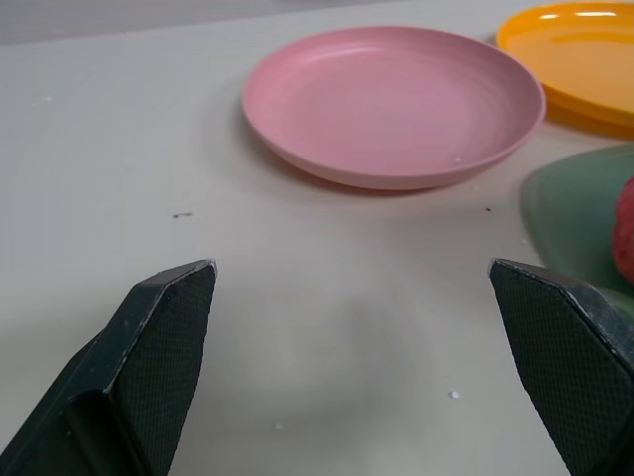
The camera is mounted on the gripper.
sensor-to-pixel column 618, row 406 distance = 0.061 m.
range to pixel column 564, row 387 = 0.071 m.
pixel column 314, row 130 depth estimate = 0.258 m.
